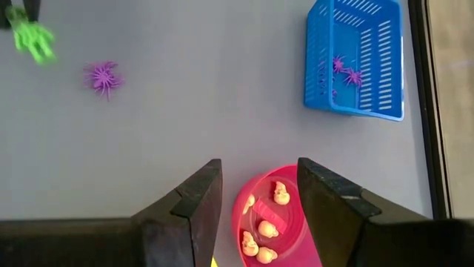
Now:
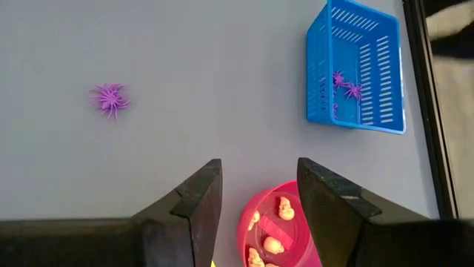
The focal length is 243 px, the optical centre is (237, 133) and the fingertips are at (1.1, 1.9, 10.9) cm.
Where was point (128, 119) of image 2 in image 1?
[122, 98]
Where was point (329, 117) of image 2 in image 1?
[327, 102]
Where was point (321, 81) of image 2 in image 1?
[320, 66]
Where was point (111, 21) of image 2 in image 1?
out of view
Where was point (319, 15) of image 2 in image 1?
out of view
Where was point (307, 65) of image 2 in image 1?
[307, 48]
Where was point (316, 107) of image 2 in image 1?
[314, 91]
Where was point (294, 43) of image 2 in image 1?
[294, 26]
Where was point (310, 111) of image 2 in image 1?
[308, 96]
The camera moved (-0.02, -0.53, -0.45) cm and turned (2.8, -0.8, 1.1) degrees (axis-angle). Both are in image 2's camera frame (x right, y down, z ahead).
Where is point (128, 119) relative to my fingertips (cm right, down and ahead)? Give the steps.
In image 1: (122, 98)
Lens distortion: small
With the camera's turn undone = (122, 98) rotated by (-2.8, 0.8, -1.1) degrees = (126, 112)
Disparity in y = 112 − 119 = -7 px, too small to triangulate
Depth ≈ 22.9 cm
Right of the camera = (x − centre x) × depth / focal length = (128 − 237) × 22.9 / 243 = -10.3 cm
Down from the camera = (y − centre y) × depth / focal length = (119 − 133) × 22.9 / 243 = -1.3 cm
Offset = (right, down, depth) − fingertips = (-10.3, -1.3, 22.9) − (1.1, 1.9, 10.9) = (-11.4, -3.2, 12.0) cm
If I closed now, would that point be between the fingertips? no
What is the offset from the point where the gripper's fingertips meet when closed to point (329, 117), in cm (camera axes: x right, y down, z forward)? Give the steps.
In image 1: (327, 102)
Lens distortion: small
With the camera's turn undone = (327, 102) rotated by (-2.8, 0.8, -1.1) degrees = (330, 112)
Disparity in y = 112 − 117 = -5 px, too small to triangulate
Depth ≈ 25.1 cm
Right of the camera = (x − centre x) × depth / focal length = (329 − 237) × 25.1 / 243 = 9.5 cm
Down from the camera = (y − centre y) × depth / focal length = (117 − 133) × 25.1 / 243 = -1.7 cm
Offset = (right, down, depth) − fingertips = (9.5, -1.7, 25.1) − (1.1, 1.9, 10.9) = (8.4, -3.6, 14.2) cm
If I closed now, would that point be between the fingertips? no
